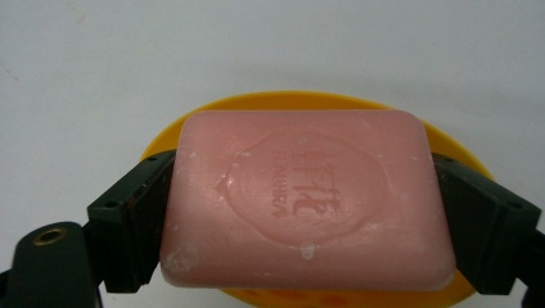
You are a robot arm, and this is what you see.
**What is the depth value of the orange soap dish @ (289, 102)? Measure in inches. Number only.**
4.0

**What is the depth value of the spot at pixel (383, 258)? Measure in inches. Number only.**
2.6

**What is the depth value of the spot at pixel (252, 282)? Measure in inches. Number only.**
2.7

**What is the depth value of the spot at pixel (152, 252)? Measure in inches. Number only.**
2.9

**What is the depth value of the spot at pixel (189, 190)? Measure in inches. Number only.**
3.0

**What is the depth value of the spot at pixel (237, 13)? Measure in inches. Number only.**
7.9

